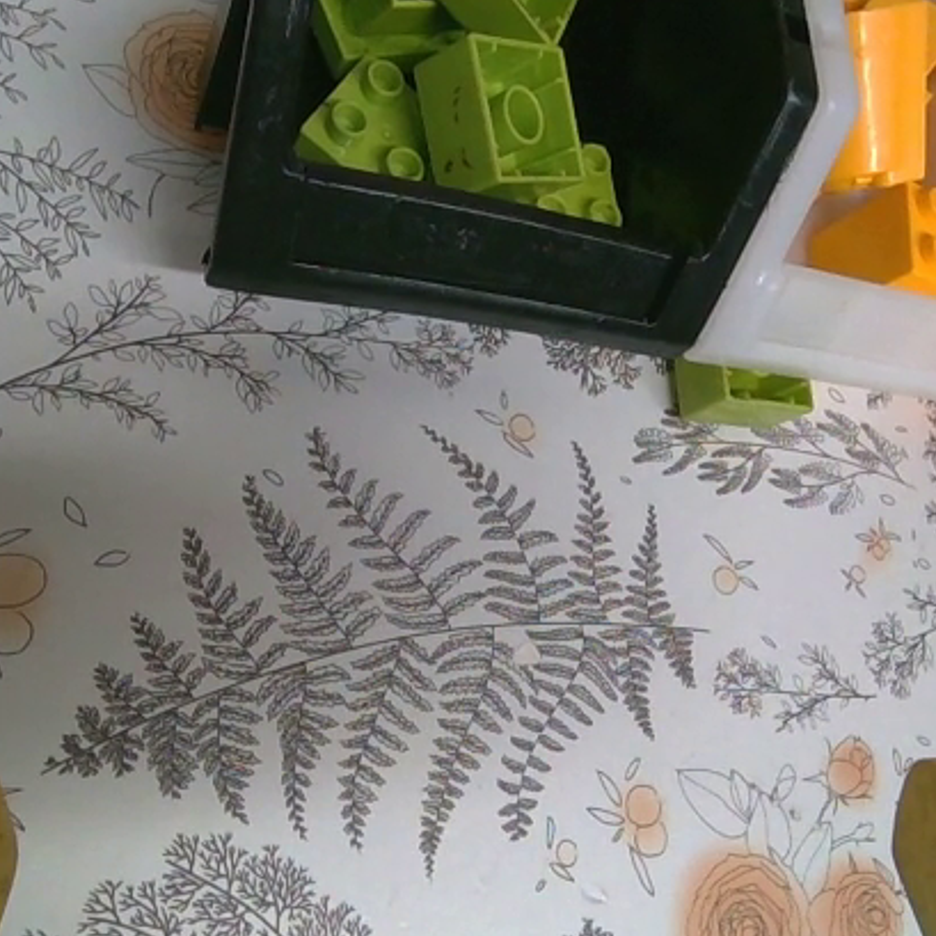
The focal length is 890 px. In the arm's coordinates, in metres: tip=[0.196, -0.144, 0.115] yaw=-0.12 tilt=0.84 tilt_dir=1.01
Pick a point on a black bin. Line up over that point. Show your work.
Black bin: pixel (451, 250)
Going straight down, the gripper lands at: (232, 778)
Gap right in the image ≈ 0.032 m
Gap up in the image ≈ 0.109 m
Image right, in the arm's axes = (cos(yaw), sin(yaw)) = (cos(-0.12), sin(-0.12)) = (0.993, -0.120)
Image up, in the arm's axes = (-sin(yaw), cos(yaw)) = (0.120, 0.993)
Move = gap right × image right + gap up × image up = 0.032 × (0.993, -0.120) + 0.109 × (0.120, 0.993) = (0.045, 0.104) m
Goal = tip + move = (0.196, -0.144) + (0.045, 0.104) = (0.241, -0.040) m
Distance to move = √(0.045² + 0.104²) = 0.113 m
Lined up before the move (within 0.02 m)? 0.113 ≥ 0.02, so no
